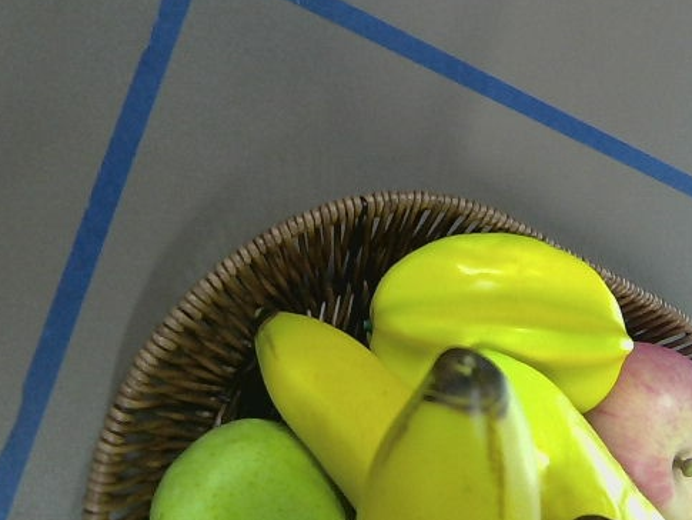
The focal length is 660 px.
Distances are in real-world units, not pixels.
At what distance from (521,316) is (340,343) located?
66 millimetres

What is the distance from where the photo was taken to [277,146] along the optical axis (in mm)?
270

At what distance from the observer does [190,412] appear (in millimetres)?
248

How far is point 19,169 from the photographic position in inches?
9.49

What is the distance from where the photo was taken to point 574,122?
1.039ft

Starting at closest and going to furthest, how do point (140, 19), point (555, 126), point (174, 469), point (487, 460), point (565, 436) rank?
point (487, 460) → point (565, 436) → point (174, 469) → point (140, 19) → point (555, 126)

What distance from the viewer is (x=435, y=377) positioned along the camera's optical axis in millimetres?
135

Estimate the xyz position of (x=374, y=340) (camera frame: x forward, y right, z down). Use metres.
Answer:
(0.246, 0.011, 0.030)

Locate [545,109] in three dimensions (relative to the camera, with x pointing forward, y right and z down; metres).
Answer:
(0.311, 0.096, -0.073)

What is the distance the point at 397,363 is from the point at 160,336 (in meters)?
0.08

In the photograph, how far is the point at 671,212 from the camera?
343mm

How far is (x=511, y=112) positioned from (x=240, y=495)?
20.4 cm

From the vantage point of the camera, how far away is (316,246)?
252 mm

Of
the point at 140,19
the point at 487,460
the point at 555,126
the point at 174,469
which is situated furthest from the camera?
the point at 555,126

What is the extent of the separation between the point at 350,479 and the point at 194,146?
5.48 inches

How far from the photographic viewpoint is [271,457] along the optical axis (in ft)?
0.72

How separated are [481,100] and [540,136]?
0.04m

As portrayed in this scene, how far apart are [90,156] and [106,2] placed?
5.7 centimetres

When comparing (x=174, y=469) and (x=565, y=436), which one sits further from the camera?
(x=174, y=469)

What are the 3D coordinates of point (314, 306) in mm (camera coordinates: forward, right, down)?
(262, -12, 18)

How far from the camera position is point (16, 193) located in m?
0.24

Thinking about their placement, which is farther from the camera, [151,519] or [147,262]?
[147,262]

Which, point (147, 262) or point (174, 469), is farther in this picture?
point (147, 262)
